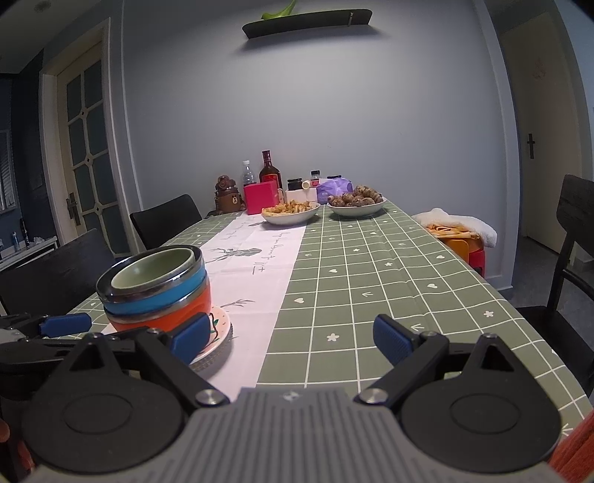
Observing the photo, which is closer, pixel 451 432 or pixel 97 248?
pixel 451 432

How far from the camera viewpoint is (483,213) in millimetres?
1232

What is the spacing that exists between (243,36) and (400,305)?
4.590 ft

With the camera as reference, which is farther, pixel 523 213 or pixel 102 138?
pixel 523 213

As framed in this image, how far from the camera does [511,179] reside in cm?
113.7

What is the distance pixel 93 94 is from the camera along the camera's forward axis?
131.2 cm

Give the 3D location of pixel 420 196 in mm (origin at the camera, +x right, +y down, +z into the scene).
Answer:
(625, -266, 1245)

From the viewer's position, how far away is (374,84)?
1.102m

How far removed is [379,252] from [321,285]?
0.160 meters

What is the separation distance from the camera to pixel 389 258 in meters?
0.487

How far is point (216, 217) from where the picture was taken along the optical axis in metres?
1.175

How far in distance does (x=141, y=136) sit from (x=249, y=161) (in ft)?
2.191

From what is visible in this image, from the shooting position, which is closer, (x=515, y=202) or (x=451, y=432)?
(x=451, y=432)

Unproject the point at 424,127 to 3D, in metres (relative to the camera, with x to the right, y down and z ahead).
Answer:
(0.631, -0.590, 1.141)

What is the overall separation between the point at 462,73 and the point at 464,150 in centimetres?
42.3

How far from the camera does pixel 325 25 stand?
1.001 meters

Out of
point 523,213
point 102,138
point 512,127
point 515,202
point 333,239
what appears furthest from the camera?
point 523,213

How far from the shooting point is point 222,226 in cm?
96.5

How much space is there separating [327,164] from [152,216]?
2.600 ft

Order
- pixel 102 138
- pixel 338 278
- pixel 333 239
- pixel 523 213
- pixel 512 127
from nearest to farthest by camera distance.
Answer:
pixel 338 278, pixel 333 239, pixel 512 127, pixel 102 138, pixel 523 213

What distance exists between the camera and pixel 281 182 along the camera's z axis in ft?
4.192

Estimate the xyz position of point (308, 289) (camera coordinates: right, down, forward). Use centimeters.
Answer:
(2.4, 6.0, 42.3)

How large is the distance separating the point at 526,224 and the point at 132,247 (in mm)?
3381
